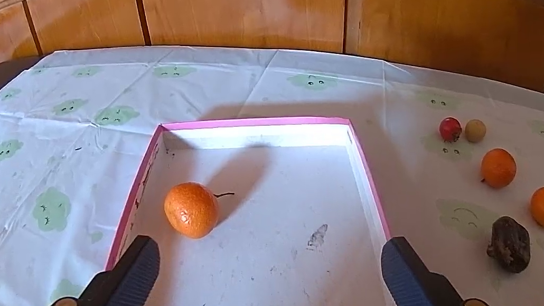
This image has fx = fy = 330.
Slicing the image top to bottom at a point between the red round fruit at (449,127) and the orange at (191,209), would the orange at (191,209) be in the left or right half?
Left.
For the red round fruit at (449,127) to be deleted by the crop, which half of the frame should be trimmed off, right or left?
Right.
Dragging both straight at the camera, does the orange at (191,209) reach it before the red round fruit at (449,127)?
Yes.
